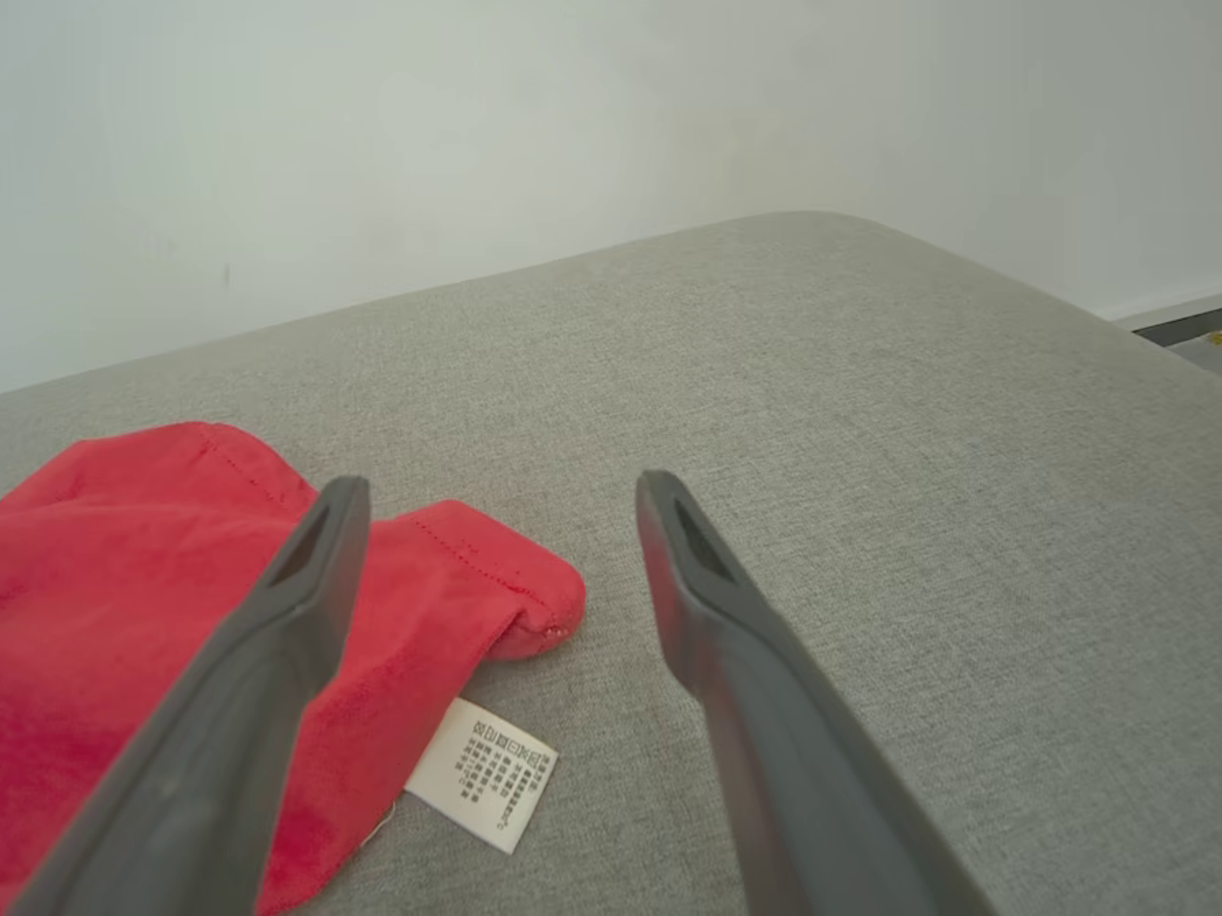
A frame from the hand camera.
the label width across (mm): 34
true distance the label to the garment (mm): 118
